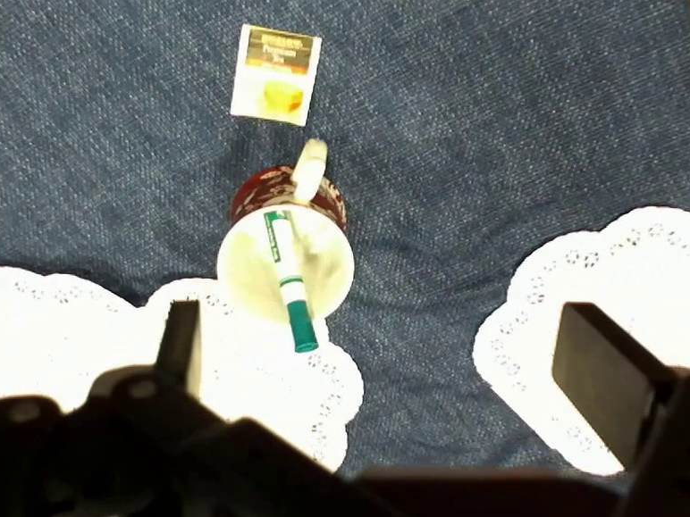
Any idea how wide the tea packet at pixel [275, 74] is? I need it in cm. About 5.7 cm
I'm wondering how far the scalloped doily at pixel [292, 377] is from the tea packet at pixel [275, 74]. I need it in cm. About 26.6 cm
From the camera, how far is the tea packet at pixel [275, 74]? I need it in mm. About 476 mm
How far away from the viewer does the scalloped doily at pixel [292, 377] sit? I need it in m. About 0.586 m
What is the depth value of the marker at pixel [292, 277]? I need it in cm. About 46.8 cm
